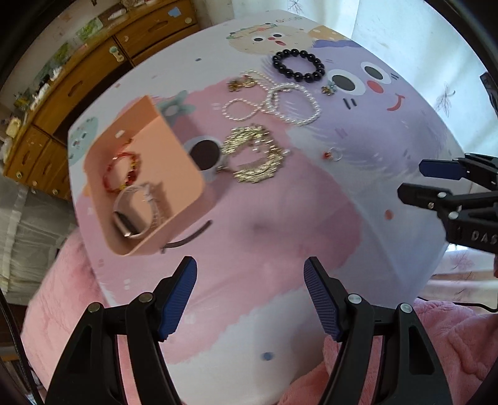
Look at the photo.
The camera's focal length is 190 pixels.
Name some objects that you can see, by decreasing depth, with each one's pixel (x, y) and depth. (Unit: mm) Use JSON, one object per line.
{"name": "gold earring", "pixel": [236, 84], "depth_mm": 235}
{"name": "black bead bracelet", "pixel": [277, 59], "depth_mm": 234}
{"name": "gold earring", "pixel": [331, 88], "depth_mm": 222}
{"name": "pearl necklace", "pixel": [270, 105], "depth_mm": 215}
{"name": "red bead bracelet", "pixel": [132, 176], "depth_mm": 213}
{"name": "orange plastic box", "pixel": [181, 194], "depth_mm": 209}
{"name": "silver ring", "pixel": [336, 154], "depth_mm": 202}

